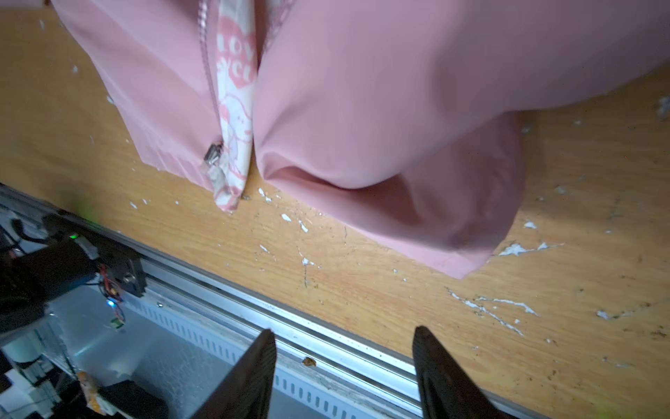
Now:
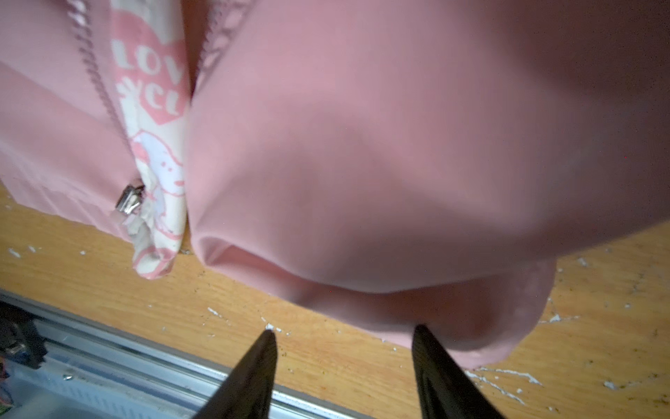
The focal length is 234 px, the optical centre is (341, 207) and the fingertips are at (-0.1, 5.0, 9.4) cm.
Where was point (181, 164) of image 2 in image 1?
[250, 117]
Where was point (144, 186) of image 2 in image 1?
[222, 143]
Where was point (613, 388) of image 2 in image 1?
[607, 318]
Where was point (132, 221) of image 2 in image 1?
[213, 170]
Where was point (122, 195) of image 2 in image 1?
[207, 152]
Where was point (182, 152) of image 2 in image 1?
[251, 108]
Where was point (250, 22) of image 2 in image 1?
[292, 13]
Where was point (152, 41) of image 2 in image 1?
[238, 33]
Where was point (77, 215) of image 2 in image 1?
[177, 171]
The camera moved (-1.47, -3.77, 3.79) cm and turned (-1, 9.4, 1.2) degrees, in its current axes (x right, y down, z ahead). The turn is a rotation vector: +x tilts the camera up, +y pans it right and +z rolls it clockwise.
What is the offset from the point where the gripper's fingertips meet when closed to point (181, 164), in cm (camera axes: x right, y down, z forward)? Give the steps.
Match in image 1: (250, 117)
Lens distortion: small, but non-square pixels can throw off triangulation
Estimated depth ≈ 10.1 cm
Right of the camera ≈ -6.9 cm
Down from the camera ≈ -1.7 cm
Offset = (right, down, depth) − fingertips = (-6.9, -1.7, 10.1) − (-0.1, 5.0, 9.4) = (-6.8, -6.7, 0.7) cm
If I closed now, would that point be between the fingertips? no
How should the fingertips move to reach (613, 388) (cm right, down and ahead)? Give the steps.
Match in image 1: (607, 318)
Lens distortion: small
Without the rotation = (607, 318) rotated by (1, -9.4, -1.2) degrees = (533, 293)
Shift in y = 293 − 388 = -95 px
Pixels from centre = 293 − 207 = 86 px
Depth = (focal length × move down − pixels from centre × move ahead) / shift = (234 × (-3.77) − 86 × 3.79) / (-95) = (-882.18 − 325.94) / (-95) = -1208.12 / (-95) = 12.7 cm
Right of the camera ≈ 14.8 cm
Down from the camera ≈ 9.2 cm
Offset = (right, down, depth) − fingertips = (14.8, 9.2, 12.7) − (-0.1, 5.0, 9.4) = (14.9, 4.2, 3.3) cm
If I closed now, would that point be between the fingertips? no
